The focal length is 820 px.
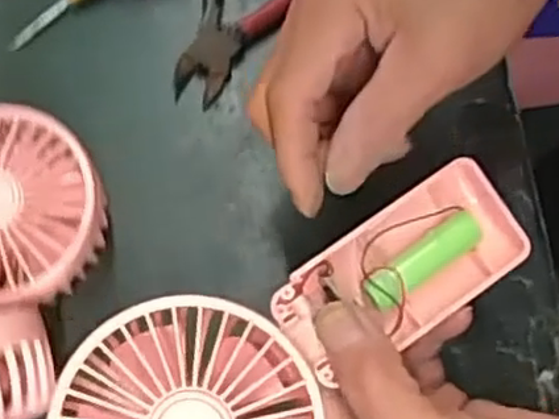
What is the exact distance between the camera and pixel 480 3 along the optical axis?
291mm

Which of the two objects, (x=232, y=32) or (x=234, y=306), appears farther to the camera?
(x=232, y=32)

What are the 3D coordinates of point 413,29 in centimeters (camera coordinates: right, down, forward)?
(4.7, -6.2, 29.1)

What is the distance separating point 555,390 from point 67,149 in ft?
0.809

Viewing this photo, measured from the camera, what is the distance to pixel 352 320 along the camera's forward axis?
0.276m

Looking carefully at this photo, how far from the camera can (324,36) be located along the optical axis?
0.291 meters

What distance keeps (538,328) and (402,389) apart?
0.145 meters

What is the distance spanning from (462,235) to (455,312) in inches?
1.16

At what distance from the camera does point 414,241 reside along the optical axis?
31.1 centimetres

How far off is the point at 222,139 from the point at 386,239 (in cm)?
12.5

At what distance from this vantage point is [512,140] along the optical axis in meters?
0.405

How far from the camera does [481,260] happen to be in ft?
1.019

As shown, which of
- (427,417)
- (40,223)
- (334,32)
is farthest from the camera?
(40,223)

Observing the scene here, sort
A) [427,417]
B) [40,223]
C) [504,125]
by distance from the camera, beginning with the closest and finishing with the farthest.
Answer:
[427,417]
[40,223]
[504,125]

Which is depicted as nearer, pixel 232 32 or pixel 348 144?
pixel 348 144

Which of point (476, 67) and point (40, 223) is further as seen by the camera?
point (40, 223)

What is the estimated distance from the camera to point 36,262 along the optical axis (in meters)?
0.346

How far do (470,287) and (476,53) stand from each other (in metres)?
0.085

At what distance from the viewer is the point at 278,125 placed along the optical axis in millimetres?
301

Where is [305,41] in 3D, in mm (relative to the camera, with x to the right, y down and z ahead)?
(9, -59, 293)

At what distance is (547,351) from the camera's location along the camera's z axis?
377mm

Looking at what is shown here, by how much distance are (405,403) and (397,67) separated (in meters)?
0.117

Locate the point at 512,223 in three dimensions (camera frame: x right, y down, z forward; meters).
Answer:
(0.088, 0.005, 0.311)
